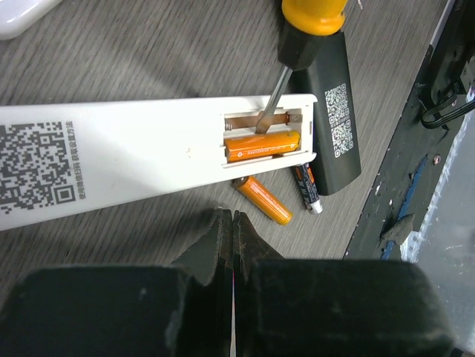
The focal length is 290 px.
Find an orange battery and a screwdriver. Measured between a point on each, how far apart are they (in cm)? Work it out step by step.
Orange battery: at (248, 186), depth ≈ 14.8 cm
Screwdriver: at (312, 20), depth ≈ 7.8 cm
Gap in the image plane ≈ 4.9 cm
Depth gap = 14.8 - 7.8 = 7.0 cm
Straight-line distance = sqrt(gap in the image plane^2 + depth gap^2) = sqrt(4.9^2 + 7.0^2) = 8.5 cm
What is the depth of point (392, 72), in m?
0.22
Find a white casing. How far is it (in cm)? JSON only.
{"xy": [144, 149], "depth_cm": 10.3}
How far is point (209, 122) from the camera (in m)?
0.12
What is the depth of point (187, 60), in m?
0.13
